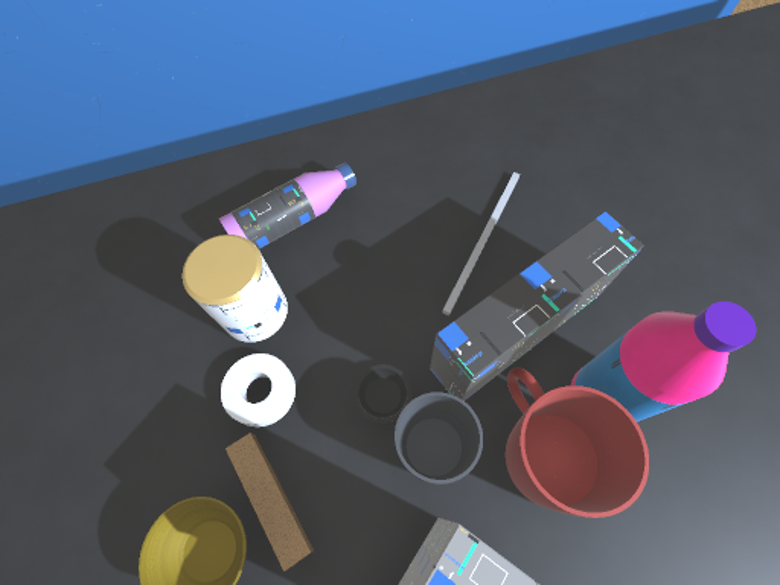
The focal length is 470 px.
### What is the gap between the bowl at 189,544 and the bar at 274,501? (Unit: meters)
Around 0.016 meters.

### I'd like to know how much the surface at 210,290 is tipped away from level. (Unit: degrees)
Around 1°.

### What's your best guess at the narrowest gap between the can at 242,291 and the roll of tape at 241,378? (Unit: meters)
Around 0.019 meters.

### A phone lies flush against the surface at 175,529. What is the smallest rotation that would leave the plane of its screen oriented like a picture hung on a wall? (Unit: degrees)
Around 31°.

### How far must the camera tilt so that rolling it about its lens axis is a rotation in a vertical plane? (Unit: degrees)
Around 65°.

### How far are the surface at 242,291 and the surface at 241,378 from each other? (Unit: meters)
Around 0.108 meters.

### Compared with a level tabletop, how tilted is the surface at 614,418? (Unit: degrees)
Around 88°.

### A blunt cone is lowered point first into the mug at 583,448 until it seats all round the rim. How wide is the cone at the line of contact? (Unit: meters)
Around 0.093 meters.

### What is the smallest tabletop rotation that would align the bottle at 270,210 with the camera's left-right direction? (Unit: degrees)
Around 34°.

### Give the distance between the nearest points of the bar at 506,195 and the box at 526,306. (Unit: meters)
Around 0.035 meters.

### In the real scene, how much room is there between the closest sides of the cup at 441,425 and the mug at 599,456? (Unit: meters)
Around 0.028 meters.

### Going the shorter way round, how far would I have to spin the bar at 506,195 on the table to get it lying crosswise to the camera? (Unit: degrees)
Around 62°.

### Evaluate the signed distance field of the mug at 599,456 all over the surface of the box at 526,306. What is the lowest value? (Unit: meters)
Around 0.008 meters.

